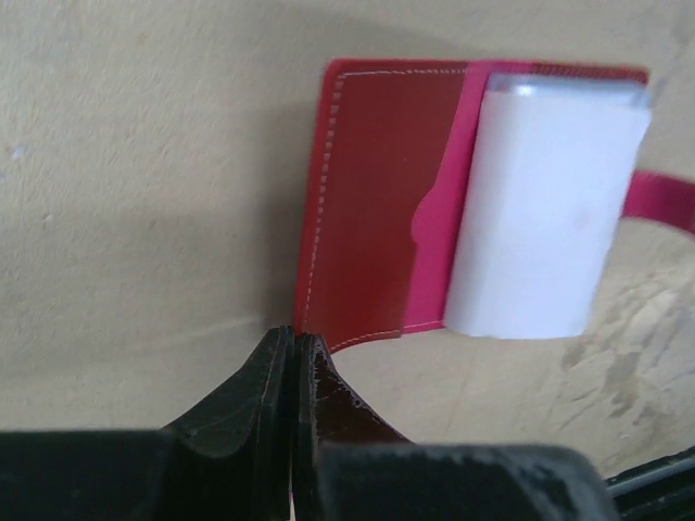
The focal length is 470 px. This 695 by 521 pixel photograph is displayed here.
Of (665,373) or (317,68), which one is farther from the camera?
(665,373)

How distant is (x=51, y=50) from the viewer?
0.11 m

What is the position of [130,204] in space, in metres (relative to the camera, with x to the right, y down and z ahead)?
(-0.064, -0.017, 0.135)

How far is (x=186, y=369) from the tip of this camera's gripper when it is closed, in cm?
4.5

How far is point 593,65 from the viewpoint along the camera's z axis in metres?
0.17

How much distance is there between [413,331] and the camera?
19.3 cm

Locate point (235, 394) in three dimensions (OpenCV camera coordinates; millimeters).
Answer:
(-22, 26, 89)

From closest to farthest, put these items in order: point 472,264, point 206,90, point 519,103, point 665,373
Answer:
1. point 206,90
2. point 519,103
3. point 472,264
4. point 665,373

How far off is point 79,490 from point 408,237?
14.8cm

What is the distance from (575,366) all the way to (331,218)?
0.572 feet

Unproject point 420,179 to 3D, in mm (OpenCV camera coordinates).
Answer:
(25, -28, 162)

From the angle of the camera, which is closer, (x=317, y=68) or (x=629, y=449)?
(x=317, y=68)

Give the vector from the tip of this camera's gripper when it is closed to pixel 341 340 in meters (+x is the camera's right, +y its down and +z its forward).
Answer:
(0.013, 0.004, 0.026)

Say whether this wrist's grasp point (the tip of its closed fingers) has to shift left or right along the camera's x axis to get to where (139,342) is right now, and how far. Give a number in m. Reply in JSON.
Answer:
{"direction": "left", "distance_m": 0.053}

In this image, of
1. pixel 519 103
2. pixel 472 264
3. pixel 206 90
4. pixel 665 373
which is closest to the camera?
pixel 206 90

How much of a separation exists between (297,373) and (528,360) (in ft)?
0.55

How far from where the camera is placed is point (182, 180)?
13.9cm

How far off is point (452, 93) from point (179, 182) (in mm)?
92

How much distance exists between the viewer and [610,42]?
18.6cm

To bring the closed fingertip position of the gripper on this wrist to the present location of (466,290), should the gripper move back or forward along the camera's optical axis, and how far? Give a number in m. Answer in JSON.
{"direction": "forward", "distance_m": 0.035}

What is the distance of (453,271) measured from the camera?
185mm

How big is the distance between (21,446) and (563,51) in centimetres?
20.1

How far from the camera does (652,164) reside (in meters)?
0.22

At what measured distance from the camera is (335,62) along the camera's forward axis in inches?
5.30

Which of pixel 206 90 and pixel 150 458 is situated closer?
pixel 150 458

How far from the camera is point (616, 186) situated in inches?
6.82

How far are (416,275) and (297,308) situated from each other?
5.1cm
